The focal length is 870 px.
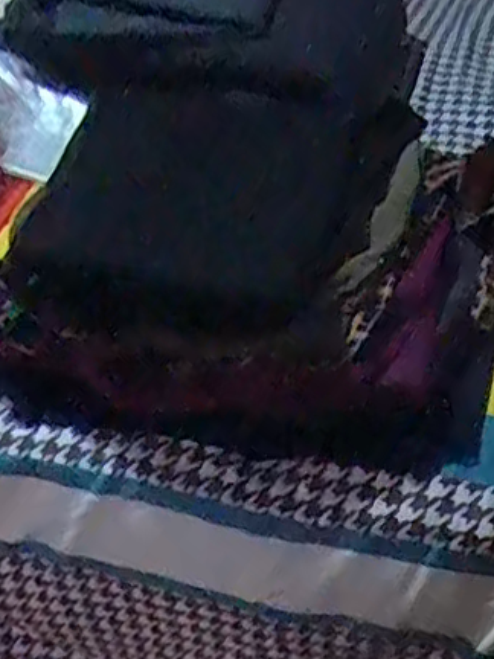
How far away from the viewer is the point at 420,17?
133.2 centimetres

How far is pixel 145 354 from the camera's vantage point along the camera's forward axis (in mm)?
709

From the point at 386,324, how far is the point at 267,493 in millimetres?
166

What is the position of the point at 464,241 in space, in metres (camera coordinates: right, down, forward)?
(0.187, -0.074, 0.746)

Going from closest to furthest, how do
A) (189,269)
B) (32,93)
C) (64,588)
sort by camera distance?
(189,269) < (64,588) < (32,93)

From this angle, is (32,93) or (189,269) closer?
(189,269)

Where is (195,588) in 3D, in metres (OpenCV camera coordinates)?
(-0.044, 0.223, 0.739)

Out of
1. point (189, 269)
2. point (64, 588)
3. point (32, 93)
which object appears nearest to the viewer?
point (189, 269)

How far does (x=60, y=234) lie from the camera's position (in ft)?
2.351

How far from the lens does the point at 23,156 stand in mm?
978

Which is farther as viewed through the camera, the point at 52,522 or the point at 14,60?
the point at 14,60

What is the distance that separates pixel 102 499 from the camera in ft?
2.357

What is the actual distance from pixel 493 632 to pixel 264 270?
33.9cm

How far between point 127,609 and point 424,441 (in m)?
0.324

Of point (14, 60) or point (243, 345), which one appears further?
point (14, 60)

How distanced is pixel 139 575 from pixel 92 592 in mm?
63

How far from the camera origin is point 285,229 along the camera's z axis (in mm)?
688

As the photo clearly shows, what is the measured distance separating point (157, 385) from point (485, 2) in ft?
2.868

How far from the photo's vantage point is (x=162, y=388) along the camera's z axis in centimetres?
71.0

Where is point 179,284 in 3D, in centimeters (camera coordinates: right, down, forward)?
(-5.3, -3.4, 70.1)

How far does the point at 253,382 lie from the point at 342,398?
7.2 cm

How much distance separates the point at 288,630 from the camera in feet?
2.441

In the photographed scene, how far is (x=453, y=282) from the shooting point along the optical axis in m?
0.720
